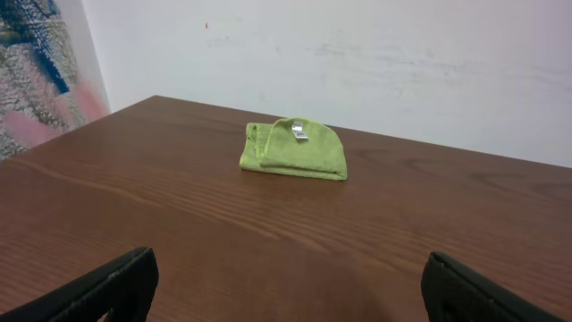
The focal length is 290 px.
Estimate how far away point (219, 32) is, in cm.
65.5
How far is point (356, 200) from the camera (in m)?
0.410
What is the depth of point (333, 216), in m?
0.379
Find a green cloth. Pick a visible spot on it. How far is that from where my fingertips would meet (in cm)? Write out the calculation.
Where the fingertips would meet: at (285, 263), depth ≈ 9.5 cm
Green cloth: at (281, 155), depth ≈ 45.6 cm
Forward = object depth - fingertip depth = 45.6 - 9.5 = 36.1 cm
Right of the fingertips ≈ -1.1 cm
Down from the fingertips ≈ -4.3 cm
Straight-line distance = √(forward² + right² + down²) = √(36.1² + (-1.1)² + (-4.3)²) = 36.4 cm
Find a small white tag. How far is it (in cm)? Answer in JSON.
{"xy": [297, 125], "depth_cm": 50.0}
